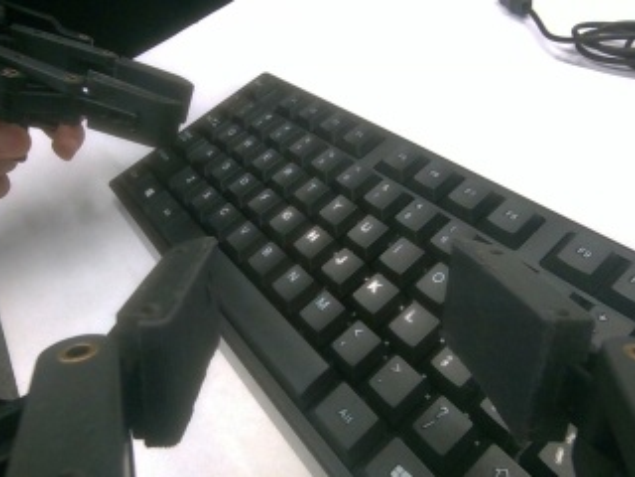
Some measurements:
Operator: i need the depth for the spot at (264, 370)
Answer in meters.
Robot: I'd say 0.162 m.
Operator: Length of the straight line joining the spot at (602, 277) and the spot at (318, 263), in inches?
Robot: I get 4.0 in.
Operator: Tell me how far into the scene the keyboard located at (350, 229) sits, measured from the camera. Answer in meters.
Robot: Its depth is about 0.191 m.
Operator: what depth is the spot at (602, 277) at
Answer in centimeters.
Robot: Close to 15.1 cm.
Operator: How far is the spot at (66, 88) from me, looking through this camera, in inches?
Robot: The depth is 6.8 in.
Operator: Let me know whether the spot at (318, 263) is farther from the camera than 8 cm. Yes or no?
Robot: Yes
